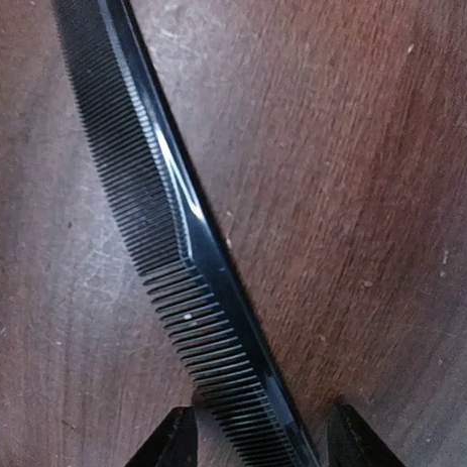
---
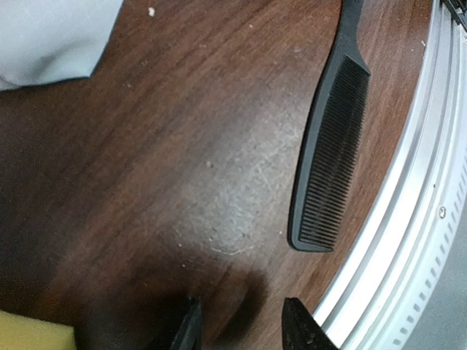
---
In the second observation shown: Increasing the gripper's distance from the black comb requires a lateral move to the left.
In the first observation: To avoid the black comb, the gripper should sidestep right.
